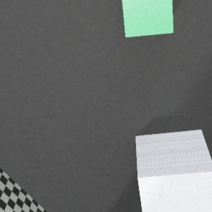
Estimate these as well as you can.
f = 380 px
depth to pixel (11, 10) (mm): 233
the cube @ (147, 6) depth (mm): 202
nearer of pixel (58, 156) and the block @ (176, 182): block @ (176, 182)
closer to camera (pixel (113, 98) vs pixel (151, 18)): pixel (151, 18)
the block @ (176, 182) ↔ the cube @ (147, 6) distance (mm): 106
depth of pixel (111, 59) (mm): 245
pixel (150, 123) distance to camera (mm): 267
